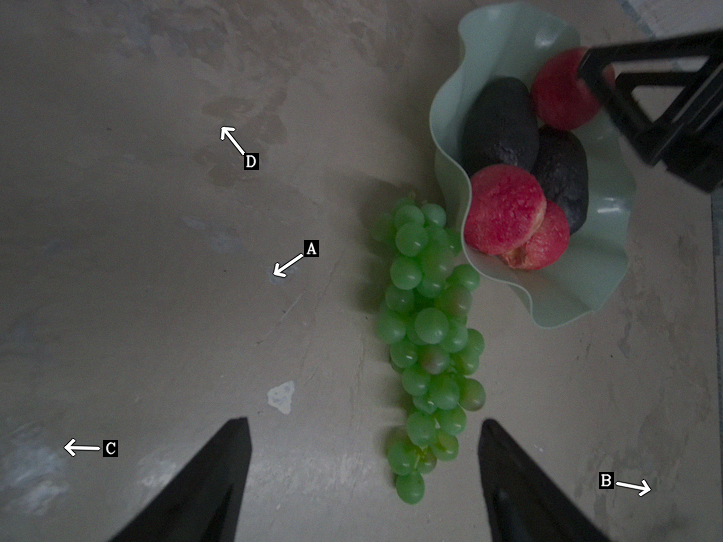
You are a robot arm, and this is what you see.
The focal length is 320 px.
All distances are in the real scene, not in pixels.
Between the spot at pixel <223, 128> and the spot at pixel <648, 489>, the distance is 57.5 cm.
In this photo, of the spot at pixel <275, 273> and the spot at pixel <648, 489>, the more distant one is the spot at pixel <648, 489>.
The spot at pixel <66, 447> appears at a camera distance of 14.7 cm.
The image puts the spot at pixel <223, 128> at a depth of 18.5 cm.
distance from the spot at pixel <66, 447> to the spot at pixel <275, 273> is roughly 11.9 cm
